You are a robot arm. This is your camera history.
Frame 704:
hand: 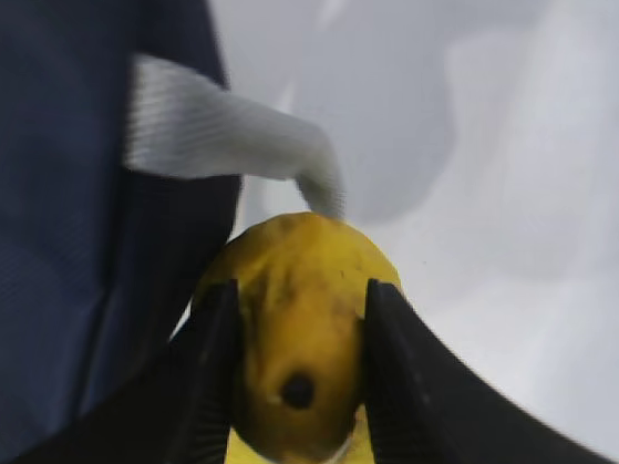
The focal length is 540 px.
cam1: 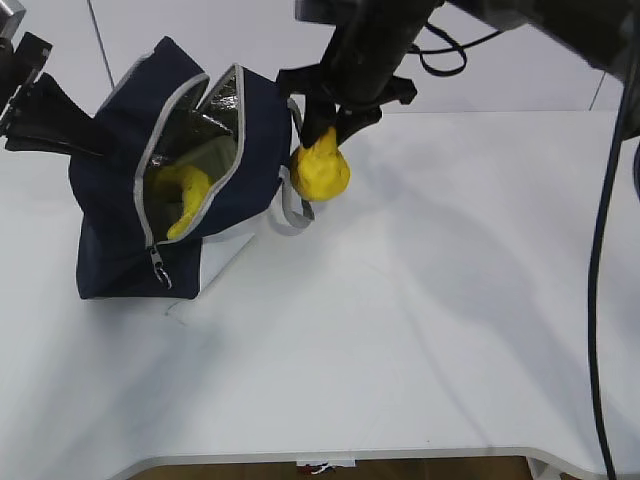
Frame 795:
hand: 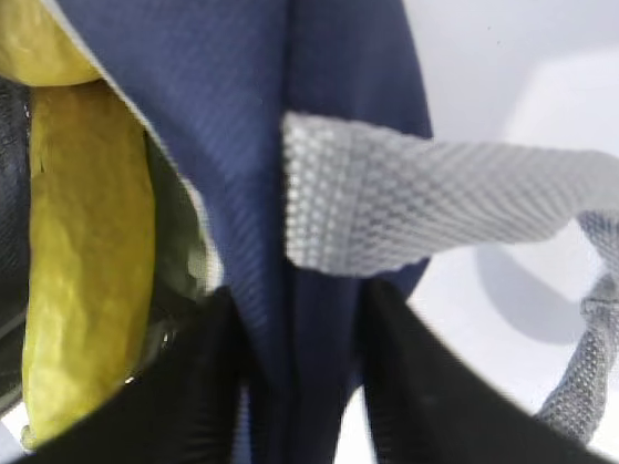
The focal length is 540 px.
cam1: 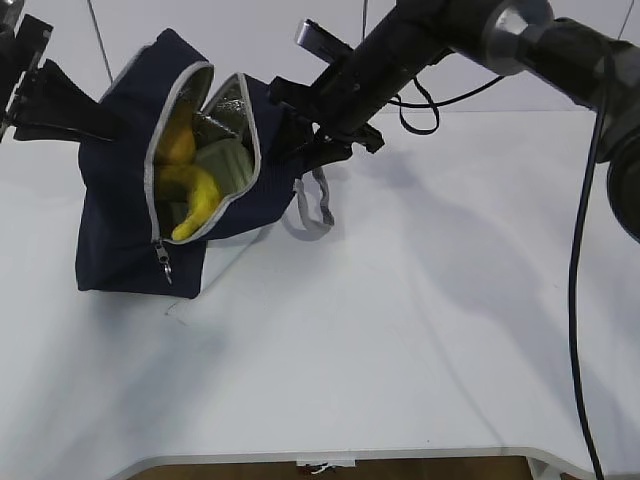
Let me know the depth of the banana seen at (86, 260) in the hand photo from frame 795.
16 cm
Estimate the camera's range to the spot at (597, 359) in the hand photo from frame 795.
19 cm
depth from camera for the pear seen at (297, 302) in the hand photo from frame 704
10 cm
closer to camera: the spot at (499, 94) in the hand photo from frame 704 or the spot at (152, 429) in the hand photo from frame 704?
The spot at (152, 429) in the hand photo from frame 704
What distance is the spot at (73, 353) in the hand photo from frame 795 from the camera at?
16 cm
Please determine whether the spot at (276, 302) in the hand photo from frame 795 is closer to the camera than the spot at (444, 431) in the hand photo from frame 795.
No
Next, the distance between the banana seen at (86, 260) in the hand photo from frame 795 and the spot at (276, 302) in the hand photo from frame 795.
8 cm
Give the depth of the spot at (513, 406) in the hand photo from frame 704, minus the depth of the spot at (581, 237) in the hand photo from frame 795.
-11 cm
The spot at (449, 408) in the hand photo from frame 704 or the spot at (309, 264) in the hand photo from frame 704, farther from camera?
The spot at (309, 264) in the hand photo from frame 704
